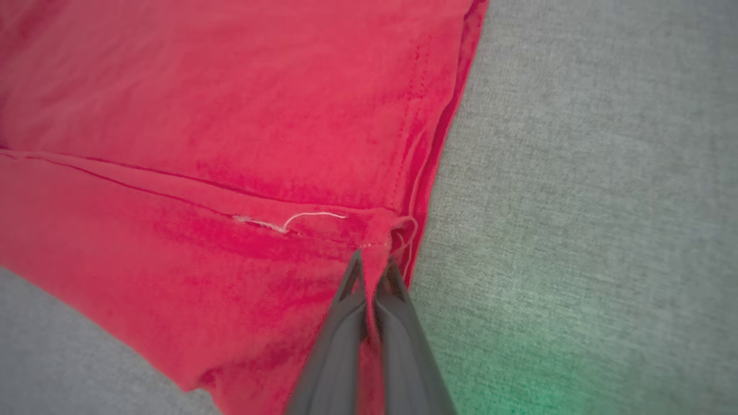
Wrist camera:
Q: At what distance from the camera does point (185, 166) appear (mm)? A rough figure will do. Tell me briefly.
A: I'd say 124 mm.
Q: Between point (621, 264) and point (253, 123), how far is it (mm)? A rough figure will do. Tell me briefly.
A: I get 146 mm.
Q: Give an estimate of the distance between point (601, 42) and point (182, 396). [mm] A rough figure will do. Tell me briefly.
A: About 217 mm.
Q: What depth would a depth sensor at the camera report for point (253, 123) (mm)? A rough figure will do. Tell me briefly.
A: I'd say 124 mm.
